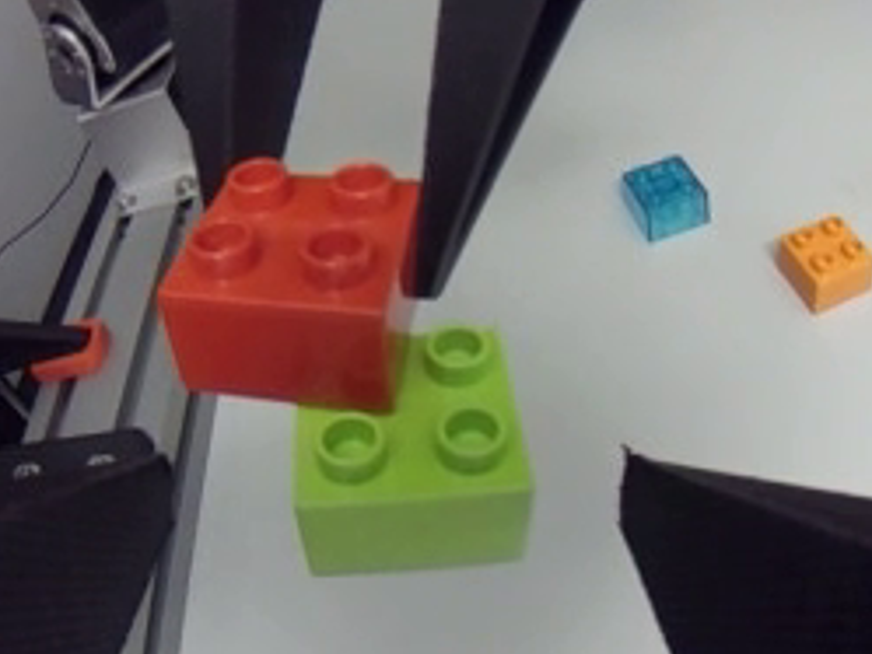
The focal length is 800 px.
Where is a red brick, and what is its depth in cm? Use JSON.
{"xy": [292, 278], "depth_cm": 10.8}
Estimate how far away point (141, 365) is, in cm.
34.5
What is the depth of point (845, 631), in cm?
5.6
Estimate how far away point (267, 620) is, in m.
0.278
